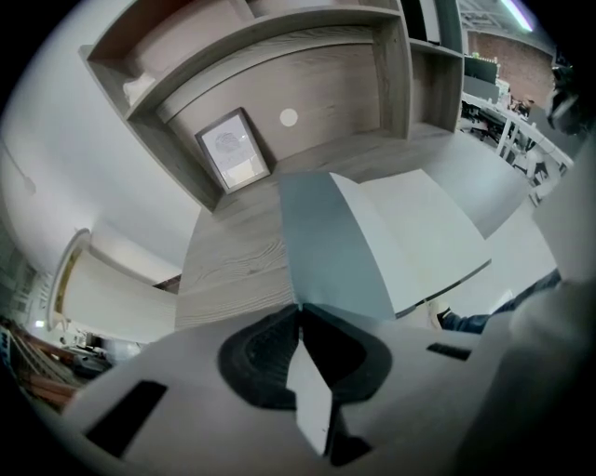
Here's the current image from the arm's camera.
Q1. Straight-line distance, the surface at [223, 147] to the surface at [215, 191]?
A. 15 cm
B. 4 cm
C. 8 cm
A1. A. 15 cm

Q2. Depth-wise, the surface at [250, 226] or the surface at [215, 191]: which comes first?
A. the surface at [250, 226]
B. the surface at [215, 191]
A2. A. the surface at [250, 226]

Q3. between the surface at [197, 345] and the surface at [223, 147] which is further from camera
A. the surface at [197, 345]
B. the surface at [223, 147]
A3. B. the surface at [223, 147]

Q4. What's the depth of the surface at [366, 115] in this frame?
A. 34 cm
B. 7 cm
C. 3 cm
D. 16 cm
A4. A. 34 cm

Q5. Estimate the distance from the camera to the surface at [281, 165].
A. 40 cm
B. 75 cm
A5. A. 40 cm

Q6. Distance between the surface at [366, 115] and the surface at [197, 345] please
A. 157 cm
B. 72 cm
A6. B. 72 cm

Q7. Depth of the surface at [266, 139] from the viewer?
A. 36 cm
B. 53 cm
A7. A. 36 cm

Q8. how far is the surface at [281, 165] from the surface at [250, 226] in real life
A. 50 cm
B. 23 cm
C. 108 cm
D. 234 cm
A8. B. 23 cm

